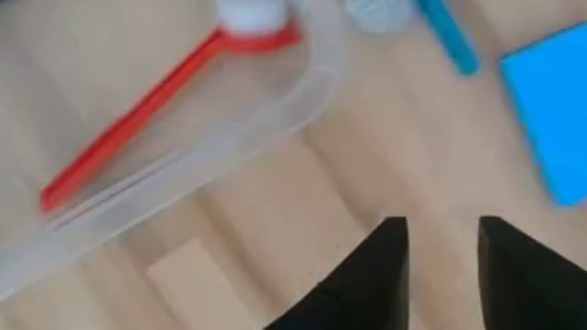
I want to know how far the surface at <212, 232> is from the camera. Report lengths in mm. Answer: That's 371 millimetres.
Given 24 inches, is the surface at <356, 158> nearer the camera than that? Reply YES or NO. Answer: YES.
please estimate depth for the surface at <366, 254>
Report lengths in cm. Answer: It's roughly 8.6 centimetres from the lens.
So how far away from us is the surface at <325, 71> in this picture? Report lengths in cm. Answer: It's about 34.4 centimetres away.
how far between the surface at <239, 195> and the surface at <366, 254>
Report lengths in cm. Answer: My estimate is 28.2 centimetres.
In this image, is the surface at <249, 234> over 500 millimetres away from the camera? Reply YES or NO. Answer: NO.
